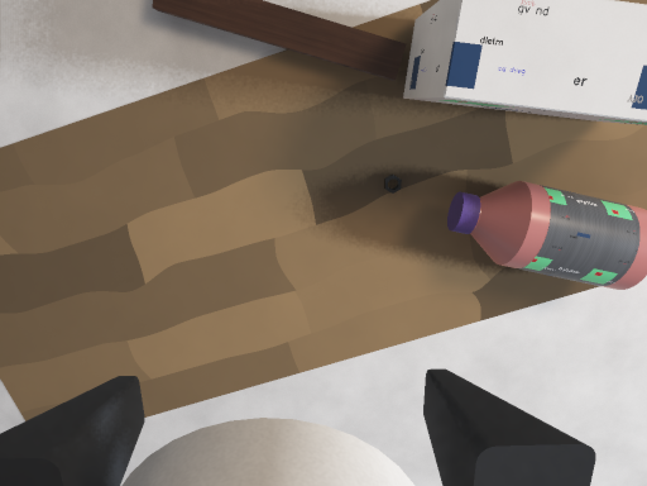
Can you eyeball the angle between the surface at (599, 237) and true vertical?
74 degrees

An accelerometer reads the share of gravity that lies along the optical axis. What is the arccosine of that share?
17 degrees

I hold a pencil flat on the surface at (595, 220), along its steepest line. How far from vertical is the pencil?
54 degrees

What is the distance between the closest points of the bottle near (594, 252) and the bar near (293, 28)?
95 mm

